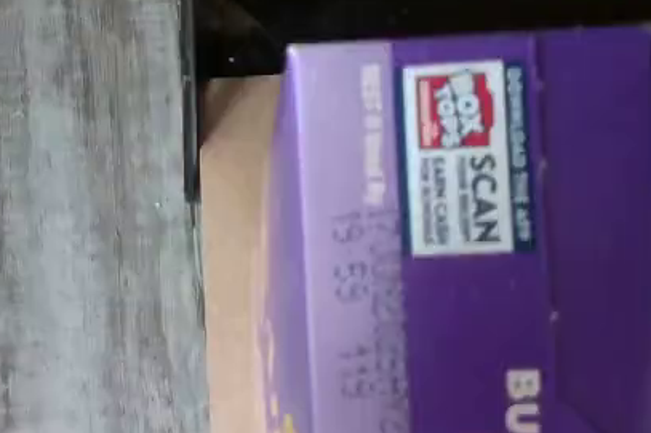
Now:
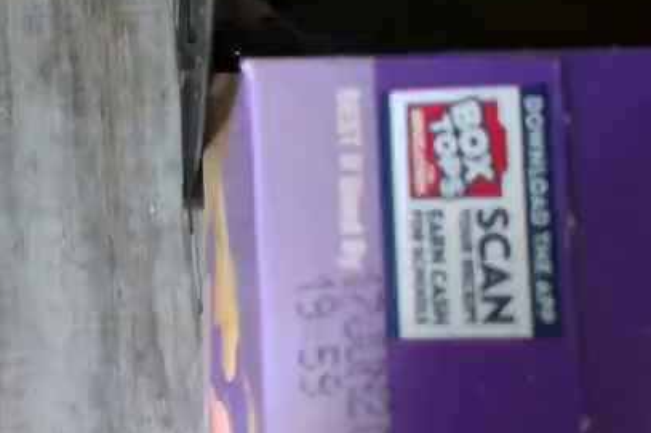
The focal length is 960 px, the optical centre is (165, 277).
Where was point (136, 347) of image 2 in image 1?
[141, 331]
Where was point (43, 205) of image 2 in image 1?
[56, 200]
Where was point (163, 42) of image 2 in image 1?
[168, 50]
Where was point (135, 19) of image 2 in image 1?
[141, 29]
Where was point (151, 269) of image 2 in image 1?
[155, 259]
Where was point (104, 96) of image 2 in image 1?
[113, 100]
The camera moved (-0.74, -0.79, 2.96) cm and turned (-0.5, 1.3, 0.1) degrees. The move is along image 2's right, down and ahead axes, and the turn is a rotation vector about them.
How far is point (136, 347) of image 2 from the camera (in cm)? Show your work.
In image 1: (141, 331)
Lens distortion: small
Corrected for the turn = (141, 331) rotated by (0.5, -1.3, -0.1) degrees = (119, 323)
Parallax in y = 323 - 347 = -24 px
Pixels from centre = 323 - 277 = 46 px
Depth = (focal length * move down - pixels from centre * move ahead) / parallax = (960 * (-0.79) - 46 * 2.96) / (-24) = (-758.4 - 136.16) / (-24) = -894.56 / (-24) = 37.3 cm
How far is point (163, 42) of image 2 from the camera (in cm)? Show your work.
In image 1: (168, 50)
Lens distortion: small
Corrected for the turn = (168, 50) rotated by (0.5, -1.3, -0.1) degrees = (146, 41)
Parallax in x = 146 - 163 = -17 px
Pixels from centre = 146 - 165 = -19 px
Depth = (focal length * move right - pixels from centre * move ahead) / parallax = (960 * (-0.74) - (-19) * 2.96) / (-17) = (-710.4 - (-56.24)) / (-17) = -654.16 / (-17) = 38.5 cm
